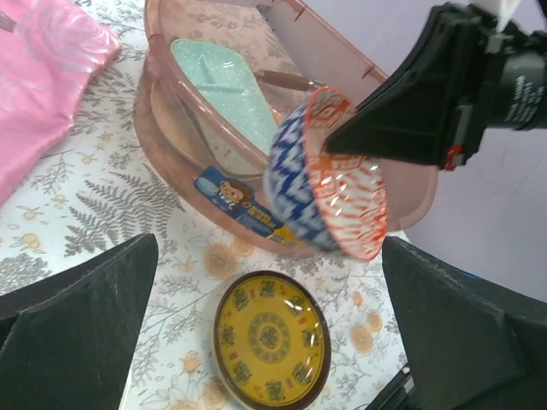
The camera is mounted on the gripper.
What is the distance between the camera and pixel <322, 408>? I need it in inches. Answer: approx. 17.0 inches
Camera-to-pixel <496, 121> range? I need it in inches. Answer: approx. 9.9 inches
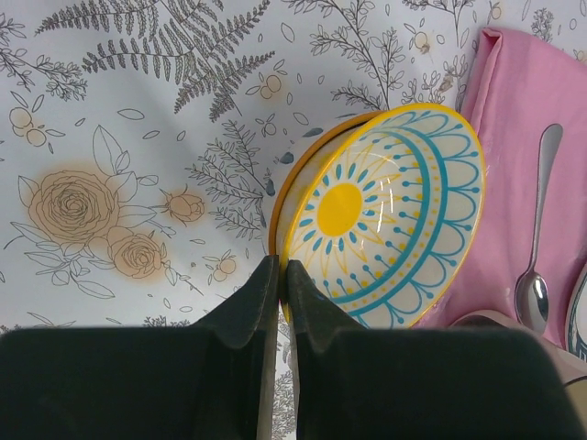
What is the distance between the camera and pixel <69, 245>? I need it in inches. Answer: approx. 7.6 inches
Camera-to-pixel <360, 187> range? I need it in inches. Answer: approx. 8.2 inches
